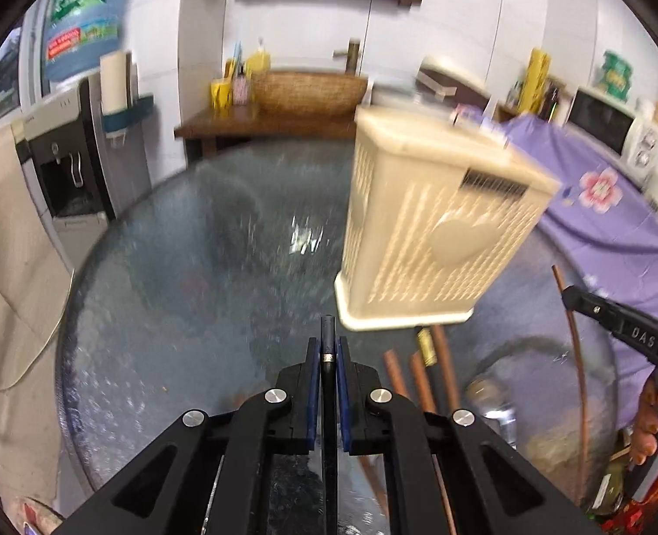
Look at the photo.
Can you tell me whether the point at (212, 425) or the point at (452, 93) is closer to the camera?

It looks like the point at (212, 425) is nearer.

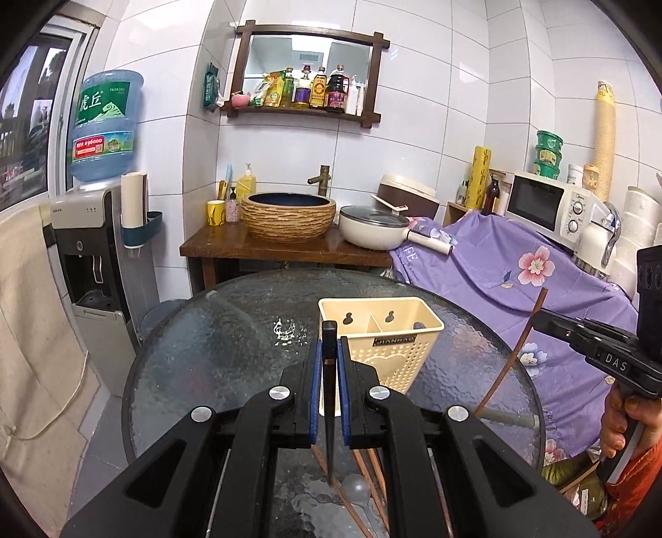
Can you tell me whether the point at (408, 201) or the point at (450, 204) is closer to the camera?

It looks like the point at (408, 201) is nearer.

